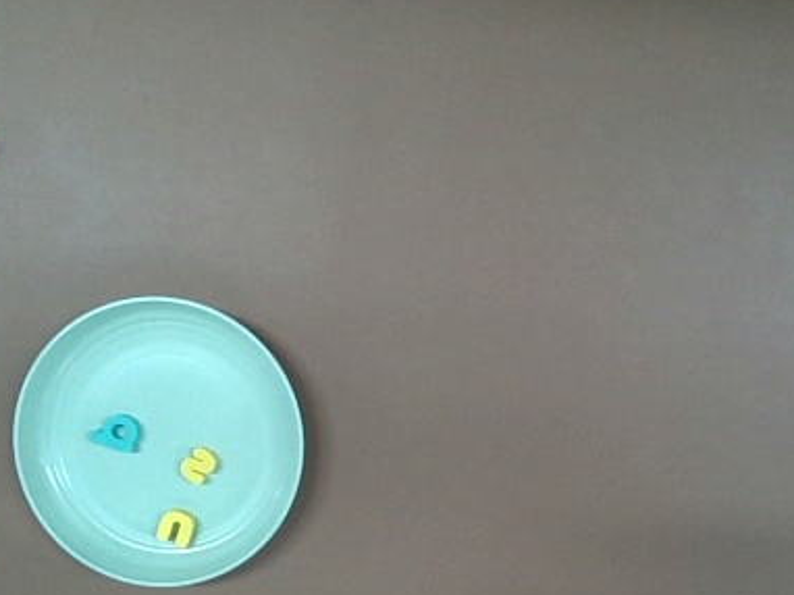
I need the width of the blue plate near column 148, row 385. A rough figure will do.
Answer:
Probably around 8 in.
